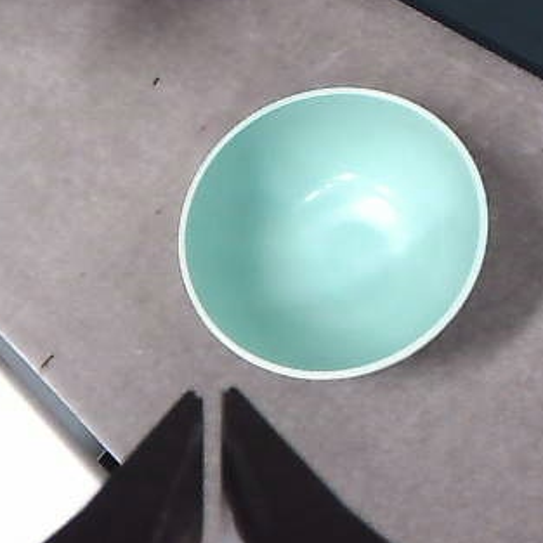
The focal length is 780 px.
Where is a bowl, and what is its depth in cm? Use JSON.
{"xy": [335, 221], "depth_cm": 35.8}
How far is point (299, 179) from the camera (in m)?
0.35
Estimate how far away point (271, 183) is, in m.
0.35
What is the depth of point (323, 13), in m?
0.40
